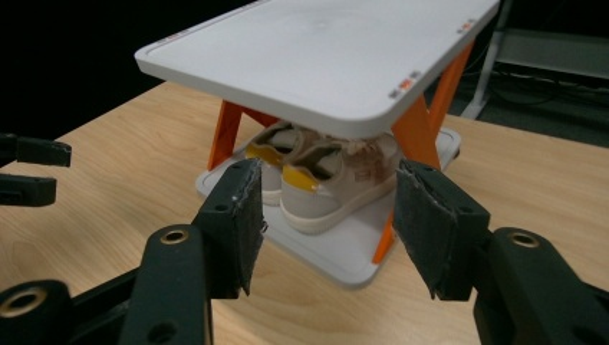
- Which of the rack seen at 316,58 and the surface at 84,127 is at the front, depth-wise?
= rack seen at 316,58
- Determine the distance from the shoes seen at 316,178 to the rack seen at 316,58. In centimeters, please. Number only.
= 10.2
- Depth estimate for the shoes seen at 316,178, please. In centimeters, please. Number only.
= 27.7
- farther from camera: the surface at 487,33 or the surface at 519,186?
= surface at 487,33
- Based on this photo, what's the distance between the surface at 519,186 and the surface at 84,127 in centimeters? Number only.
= 64.8
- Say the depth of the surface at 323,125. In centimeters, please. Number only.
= 17.0
